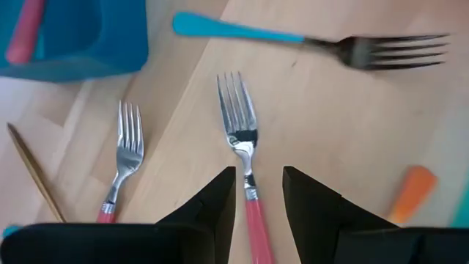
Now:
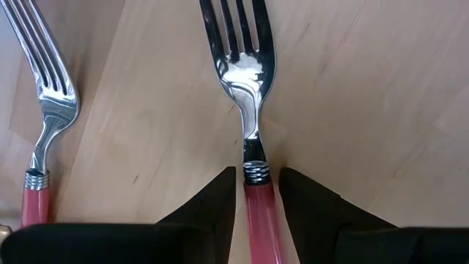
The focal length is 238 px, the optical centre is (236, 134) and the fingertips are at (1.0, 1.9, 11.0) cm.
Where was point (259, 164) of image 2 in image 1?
[254, 188]
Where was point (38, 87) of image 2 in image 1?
[118, 145]
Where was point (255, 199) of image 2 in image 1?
[252, 210]
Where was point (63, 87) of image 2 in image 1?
[136, 144]
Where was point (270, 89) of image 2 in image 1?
[256, 146]
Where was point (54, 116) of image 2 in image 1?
[126, 164]
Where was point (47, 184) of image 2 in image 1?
[114, 210]
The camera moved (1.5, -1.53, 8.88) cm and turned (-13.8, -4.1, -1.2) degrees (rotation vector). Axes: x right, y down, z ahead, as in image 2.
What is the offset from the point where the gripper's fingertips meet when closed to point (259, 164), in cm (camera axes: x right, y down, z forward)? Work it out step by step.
Same point in image 1: (254, 188)
Lens distortion: small
With the camera's turn undone = (254, 188) rotated by (13.8, 4.1, 1.2) degrees = (270, 130)
Shift in y = 130 − 164 = -34 px
Pixels from centre = 130 − 134 = -4 px
Depth = (focal length × move down − pixels from centre × move ahead) ÷ shift = (238 × (-1.53) − (-4) × 8.88) ÷ (-34) = (-364.14 − (-35.52)) ÷ (-34) = -328.62 ÷ (-34) = 9.7 cm
Right of the camera = (x − centre x) × depth ÷ focal length = (259 − 236) × 9.7 ÷ 238 = 0.9 cm
Down from the camera = (y − centre y) × depth ÷ focal length = (164 − 134) × 9.7 ÷ 238 = 1.2 cm
Offset = (right, down, depth) − fingertips = (0.9, 1.2, 9.7) − (1.0, 1.9, 11.0) = (-0.1, -0.7, -1.3) cm
Is that point where the fingertips would close? maybe
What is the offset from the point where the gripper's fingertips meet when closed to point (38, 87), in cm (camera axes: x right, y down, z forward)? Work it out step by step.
Same point in image 1: (118, 145)
Lens distortion: small
With the camera's turn undone = (118, 145) rotated by (13.8, 4.1, 1.2) degrees = (137, 85)
Shift in x = 137 − 38 = 99 px
Pixels from centre = 137 − 236 = -99 px
Depth = (focal length × move right − pixels from centre × move ahead) ÷ shift = (238 × 1.5 − (-99) × 8.88) ÷ 99 = (357 − (-879.12)) ÷ 99 = 1236.12 ÷ 99 = 12.5 cm
Right of the camera ≈ -10.6 cm
Down from the camera ≈ -2.5 cm
Offset = (right, down, depth) − fingertips = (-10.6, -2.5, 12.5) − (1.0, 1.9, 11.0) = (-11.6, -4.4, 1.5) cm
Is that point where the fingertips would close? no
